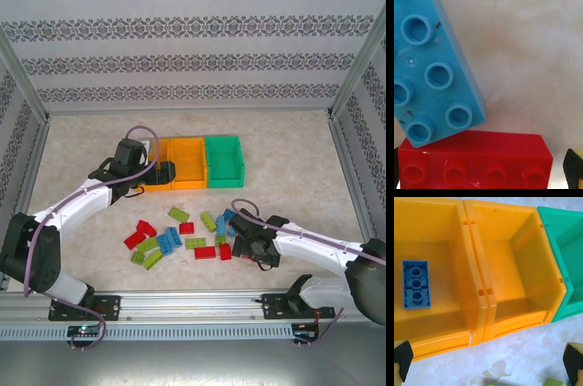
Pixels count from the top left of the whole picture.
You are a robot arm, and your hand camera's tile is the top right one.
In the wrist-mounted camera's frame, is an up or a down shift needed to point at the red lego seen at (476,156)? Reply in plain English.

That's a move up.

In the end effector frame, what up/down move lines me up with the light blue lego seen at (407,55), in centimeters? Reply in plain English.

5.3 cm up.

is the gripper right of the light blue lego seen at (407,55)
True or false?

True.

